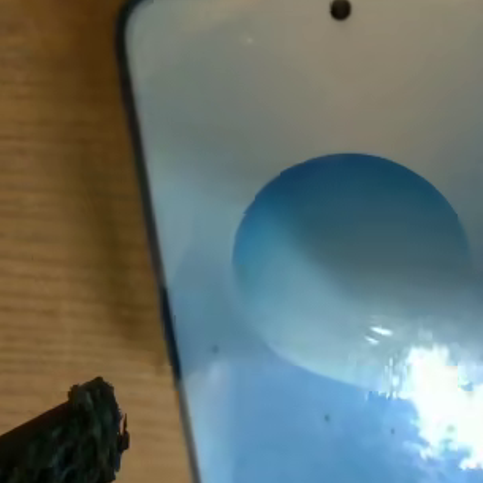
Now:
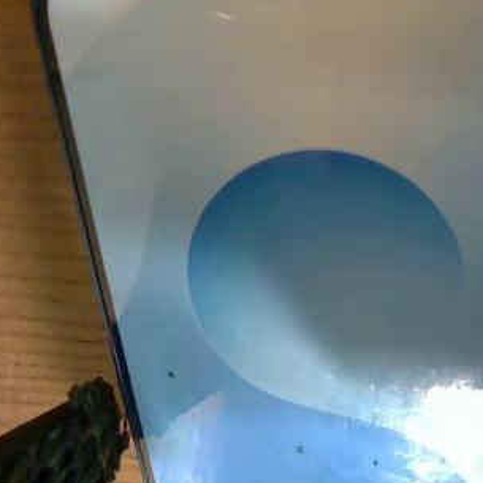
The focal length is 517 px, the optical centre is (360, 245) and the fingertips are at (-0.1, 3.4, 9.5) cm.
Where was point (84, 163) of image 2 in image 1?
[150, 167]
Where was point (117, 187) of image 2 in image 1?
[177, 185]
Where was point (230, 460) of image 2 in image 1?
[261, 426]
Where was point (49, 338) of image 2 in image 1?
[103, 318]
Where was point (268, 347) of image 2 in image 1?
[300, 325]
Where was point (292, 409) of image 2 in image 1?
[319, 381]
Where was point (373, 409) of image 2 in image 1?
[391, 381]
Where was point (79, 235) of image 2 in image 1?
[140, 228]
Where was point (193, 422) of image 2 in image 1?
[231, 391]
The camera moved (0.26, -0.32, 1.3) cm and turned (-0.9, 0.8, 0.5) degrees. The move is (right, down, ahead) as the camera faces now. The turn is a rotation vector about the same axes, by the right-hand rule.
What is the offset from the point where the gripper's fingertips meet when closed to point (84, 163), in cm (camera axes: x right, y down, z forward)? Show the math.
Same point in image 1: (150, 167)
Lens distortion: small
With the camera's turn undone = (150, 167) rotated by (0.9, -0.8, -0.5) degrees = (140, 160)
Shift in x = 140 - 84 = 56 px
Pixels from centre = 140 - 360 = -220 px
Depth = (focal length * move right - pixels from centre * move ahead) / shift = (517 * 0.26 - (-220) * 1.3) / 56 = (134.42 - (-286)) / 56 = 420.42 / 56 = 7.5 cm
Right of the camera = (x - centre x) * depth / focal length = (84 - 360) * 7.5 / 517 = -4.0 cm
Down from the camera = (y - centre y) * depth / focal length = (163 - 245) * 7.5 / 517 = -1.2 cm
From the fingertips = (right, down, depth) - fingertips = (-4.0, -1.2, 7.5) - (-0.1, 3.4, 9.5) = (-3.9, -4.6, -2.0) cm
Between the fingers? no
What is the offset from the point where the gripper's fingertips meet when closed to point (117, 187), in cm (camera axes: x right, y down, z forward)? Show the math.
Same point in image 1: (177, 185)
Lens distortion: small
With the camera's turn undone = (177, 185) rotated by (0.9, -0.8, -0.5) degrees = (168, 178)
Shift in x = 168 - 117 = 51 px
Pixels from centre = 168 - 360 = -192 px
Depth = (focal length * move right - pixels from centre * move ahead) / shift = (517 * 0.26 - (-192) * 1.3) / 51 = (134.42 - (-249.6)) / 51 = 384.02 / 51 = 7.5 cm
Right of the camera = (x - centre x) * depth / focal length = (117 - 360) * 7.5 / 517 = -3.5 cm
Down from the camera = (y - centre y) * depth / focal length = (187 - 245) * 7.5 / 517 = -0.8 cm
From the fingertips = (right, down, depth) - fingertips = (-3.5, -0.8, 7.5) - (-0.1, 3.4, 9.5) = (-3.4, -4.2, -2.0) cm
Between the fingers? no
